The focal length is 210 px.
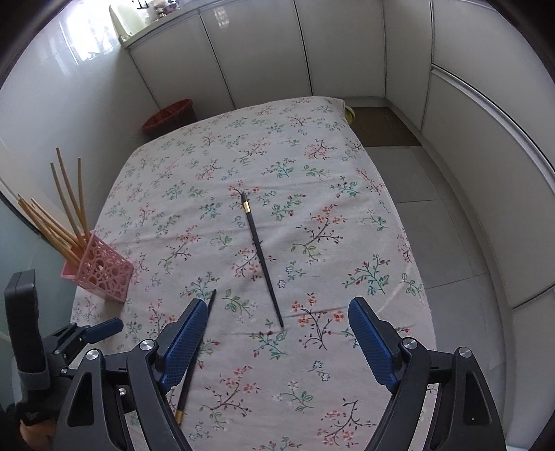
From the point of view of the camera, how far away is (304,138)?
356 millimetres

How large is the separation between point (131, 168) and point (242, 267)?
1.602 feet

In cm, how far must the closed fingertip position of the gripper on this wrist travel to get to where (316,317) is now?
9.3

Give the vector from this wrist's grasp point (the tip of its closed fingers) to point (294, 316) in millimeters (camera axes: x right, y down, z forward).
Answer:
(15, 38, 82)

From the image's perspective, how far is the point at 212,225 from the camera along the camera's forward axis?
300 millimetres

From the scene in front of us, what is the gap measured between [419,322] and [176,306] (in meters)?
0.287

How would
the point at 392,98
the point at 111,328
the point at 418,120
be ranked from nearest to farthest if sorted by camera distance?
the point at 111,328, the point at 418,120, the point at 392,98

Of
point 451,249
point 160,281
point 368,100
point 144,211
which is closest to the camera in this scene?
point 160,281

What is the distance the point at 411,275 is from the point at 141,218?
1.454 ft

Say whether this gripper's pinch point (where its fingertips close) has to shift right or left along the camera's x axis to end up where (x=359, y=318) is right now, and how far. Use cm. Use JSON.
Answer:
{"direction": "right", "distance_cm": 4.0}

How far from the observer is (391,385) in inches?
2.30

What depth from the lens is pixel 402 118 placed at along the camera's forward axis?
804mm

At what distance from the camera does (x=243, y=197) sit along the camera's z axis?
1.012 feet

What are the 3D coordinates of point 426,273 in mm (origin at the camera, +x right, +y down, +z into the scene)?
(414, 83, 490)

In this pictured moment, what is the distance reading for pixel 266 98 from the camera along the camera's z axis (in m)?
0.897

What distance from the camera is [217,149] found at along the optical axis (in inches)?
15.68

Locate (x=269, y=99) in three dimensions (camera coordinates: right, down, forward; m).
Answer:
(-0.045, -0.733, 0.903)

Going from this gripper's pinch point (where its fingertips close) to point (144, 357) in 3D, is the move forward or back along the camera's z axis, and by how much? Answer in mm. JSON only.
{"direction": "back", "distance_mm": 67}

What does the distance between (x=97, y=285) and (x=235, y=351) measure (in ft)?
0.712

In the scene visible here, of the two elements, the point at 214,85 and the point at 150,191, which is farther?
the point at 214,85

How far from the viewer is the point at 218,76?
0.760 meters

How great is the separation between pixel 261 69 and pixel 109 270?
3.316 ft

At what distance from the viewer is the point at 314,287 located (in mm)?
221

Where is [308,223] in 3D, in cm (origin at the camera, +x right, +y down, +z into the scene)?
(3.7, -2.5, 26.3)

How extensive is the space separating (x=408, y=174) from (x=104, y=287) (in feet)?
3.017

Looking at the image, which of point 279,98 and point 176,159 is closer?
point 176,159
